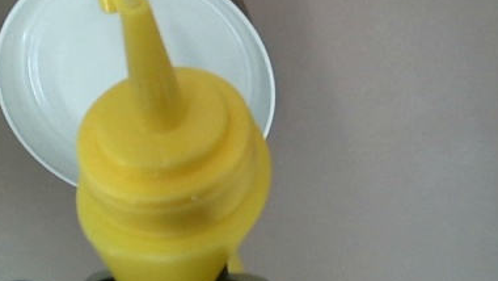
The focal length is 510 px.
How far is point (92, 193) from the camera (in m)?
0.112
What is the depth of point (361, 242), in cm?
47.4
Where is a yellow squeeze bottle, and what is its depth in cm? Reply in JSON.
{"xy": [172, 146], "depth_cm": 11.0}
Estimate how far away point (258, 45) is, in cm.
33.9
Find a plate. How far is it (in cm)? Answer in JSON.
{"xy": [58, 47], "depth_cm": 36.0}
